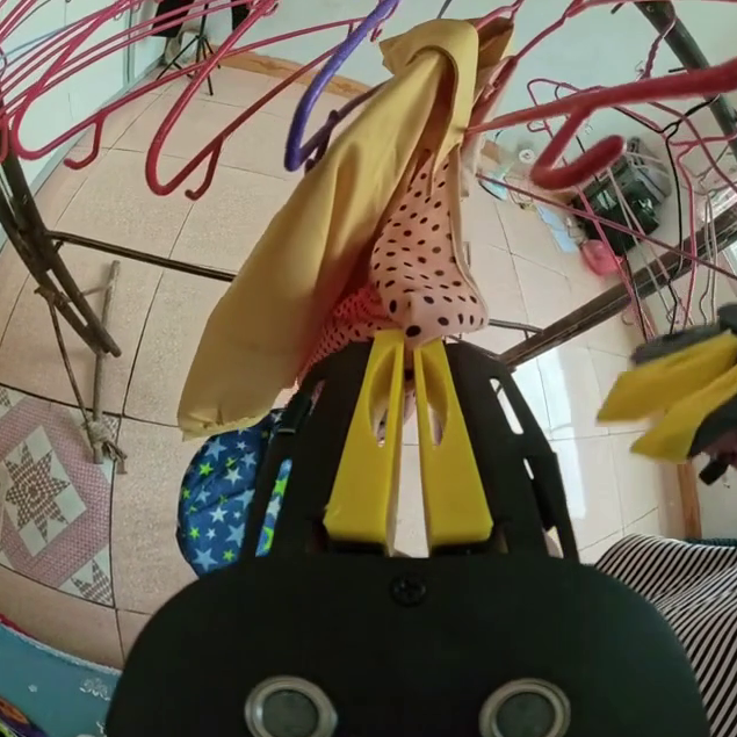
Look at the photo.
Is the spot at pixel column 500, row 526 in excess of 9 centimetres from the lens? No.
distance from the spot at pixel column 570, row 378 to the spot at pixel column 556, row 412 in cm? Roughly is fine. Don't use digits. Thirty-two centimetres.
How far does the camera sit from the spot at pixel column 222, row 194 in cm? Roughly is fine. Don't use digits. One hundred thirty-eight centimetres.
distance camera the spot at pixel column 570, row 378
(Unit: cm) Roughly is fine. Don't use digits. One hundred ninety-seven centimetres.
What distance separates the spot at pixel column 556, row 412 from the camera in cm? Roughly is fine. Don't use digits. One hundred eighty-four centimetres.
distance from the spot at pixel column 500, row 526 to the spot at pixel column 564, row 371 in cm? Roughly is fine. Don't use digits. Two hundred thirty-one centimetres.
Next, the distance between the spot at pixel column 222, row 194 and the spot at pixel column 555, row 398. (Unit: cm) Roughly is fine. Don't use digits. Two hundred twenty-four centimetres.
